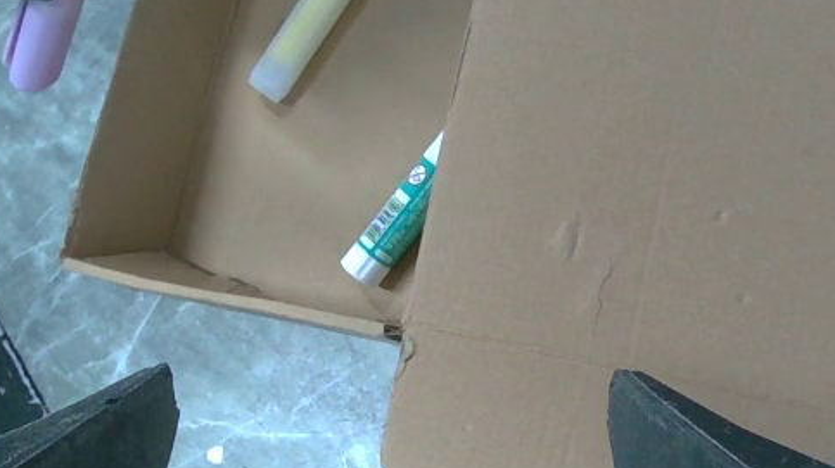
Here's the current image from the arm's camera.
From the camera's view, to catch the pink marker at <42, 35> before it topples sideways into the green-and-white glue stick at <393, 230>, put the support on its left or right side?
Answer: right
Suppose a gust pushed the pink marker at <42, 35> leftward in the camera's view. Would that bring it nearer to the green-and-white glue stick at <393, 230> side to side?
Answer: no
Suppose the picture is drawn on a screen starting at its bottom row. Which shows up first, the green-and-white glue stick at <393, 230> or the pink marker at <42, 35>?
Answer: the green-and-white glue stick
